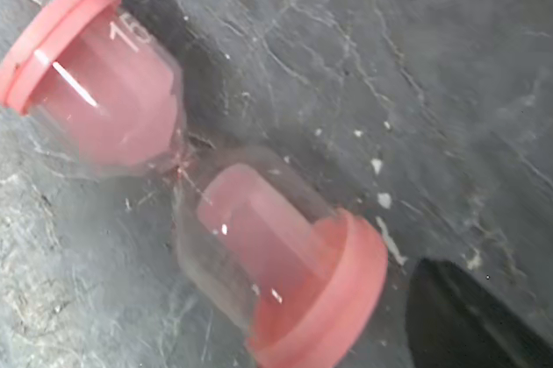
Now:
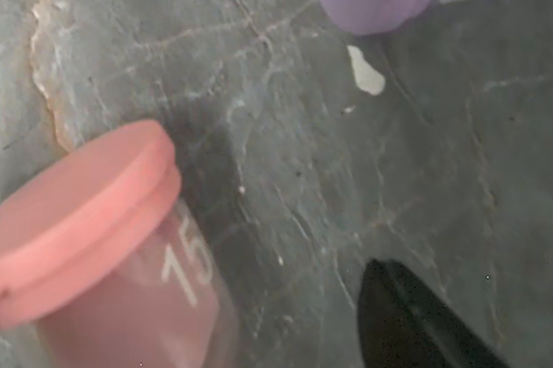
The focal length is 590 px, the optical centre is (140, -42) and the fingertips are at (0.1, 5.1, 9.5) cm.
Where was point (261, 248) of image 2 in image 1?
[211, 52]
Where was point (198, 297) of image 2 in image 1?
[140, 48]
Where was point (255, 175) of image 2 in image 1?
[192, 5]
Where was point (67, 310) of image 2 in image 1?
[57, 75]
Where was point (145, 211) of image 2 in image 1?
[89, 2]
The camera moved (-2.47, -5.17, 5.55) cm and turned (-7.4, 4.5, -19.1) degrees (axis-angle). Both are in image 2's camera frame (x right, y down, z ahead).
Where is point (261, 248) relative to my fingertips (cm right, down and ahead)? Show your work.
Same point in image 1: (211, 52)
Lens distortion: small
Without the rotation = (211, 52) rotated by (7.4, -4.5, 19.1) degrees = (143, -14)
Shift in y = -14 - 248 = -262 px
Pixels from centre = -14 - (-42) = 28 px
Depth = (focal length × move down - pixels from centre × move ahead) / shift = (590 × (-5.17) - 28 × 5.55) / (-262) = (-3050.3 - 155.4) / (-262) = -3205.7 / (-262) = 12.2 cm
Right of the camera ≈ 2.5 cm
Down from the camera ≈ 5.6 cm
From the fingertips = (right, down, depth) - fingertips = (2.5, 5.6, 12.2) - (0.1, 5.1, 9.5) = (2.4, 0.5, 2.7) cm
Would the fingertips close on that exact spot? no
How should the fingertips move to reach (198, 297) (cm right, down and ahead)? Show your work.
Same point in image 1: (140, 48)
Lens distortion: small
Without the rotation = (140, 48) rotated by (7.4, -4.5, 19.1) degrees = (78, -40)
Shift in y = -40 - 297 = -337 px
Pixels from centre = -40 - (-42) = 2 px
Depth = (focal length × move down - pixels from centre × move ahead) / shift = (590 × (-5.17) - 2 × 5.55) / (-337) = (-3050.3 - 11.1) / (-337) = -3061.4 / (-337) = 9.1 cm
Right of the camera ≈ 0.9 cm
Down from the camera ≈ 4.9 cm
From the fingertips = (right, down, depth) - fingertips = (0.9, 4.9, 9.1) - (0.1, 5.1, 9.5) = (0.8, -0.2, -0.4) cm
Would the fingertips close on that exact spot? yes
